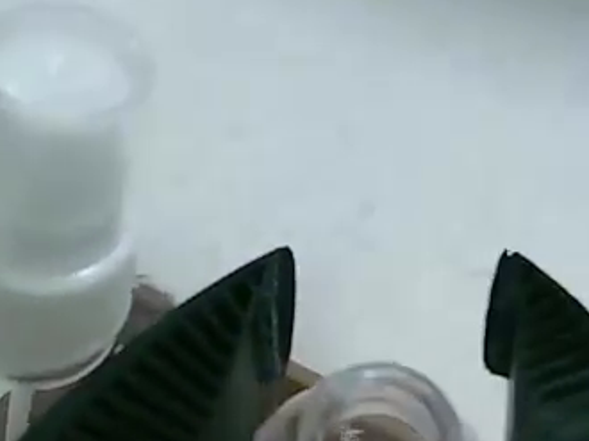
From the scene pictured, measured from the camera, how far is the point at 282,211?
0.875 ft

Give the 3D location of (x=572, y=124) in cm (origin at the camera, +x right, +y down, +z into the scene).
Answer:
(10.5, -3.6, 29.6)

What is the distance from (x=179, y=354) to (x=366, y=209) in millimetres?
163

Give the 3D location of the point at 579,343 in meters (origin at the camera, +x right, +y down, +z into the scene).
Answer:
(0.040, 0.017, 0.111)

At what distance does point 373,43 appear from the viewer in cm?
33.0

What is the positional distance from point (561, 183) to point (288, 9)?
142 mm

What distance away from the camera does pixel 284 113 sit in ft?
0.99

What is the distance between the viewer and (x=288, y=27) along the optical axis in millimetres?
337

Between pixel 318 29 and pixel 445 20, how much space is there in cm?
5.5

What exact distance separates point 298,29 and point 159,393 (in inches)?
10.01

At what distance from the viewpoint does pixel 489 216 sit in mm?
266

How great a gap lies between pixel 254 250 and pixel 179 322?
13.8cm

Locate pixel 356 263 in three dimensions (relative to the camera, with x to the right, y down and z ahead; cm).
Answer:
(1.9, 1.3, 25.2)

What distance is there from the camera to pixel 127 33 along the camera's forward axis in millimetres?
334

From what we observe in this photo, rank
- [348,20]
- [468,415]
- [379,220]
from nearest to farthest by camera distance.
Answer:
1. [468,415]
2. [379,220]
3. [348,20]

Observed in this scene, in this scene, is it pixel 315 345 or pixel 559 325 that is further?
pixel 315 345

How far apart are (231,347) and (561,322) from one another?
4.8 cm

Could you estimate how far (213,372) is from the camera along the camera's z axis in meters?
0.11

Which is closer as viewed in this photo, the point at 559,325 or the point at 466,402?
the point at 559,325

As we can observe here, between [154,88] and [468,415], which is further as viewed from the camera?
[154,88]

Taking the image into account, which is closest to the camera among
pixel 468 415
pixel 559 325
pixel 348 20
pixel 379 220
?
pixel 559 325

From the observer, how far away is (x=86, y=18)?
331 millimetres

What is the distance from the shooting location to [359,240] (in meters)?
0.26
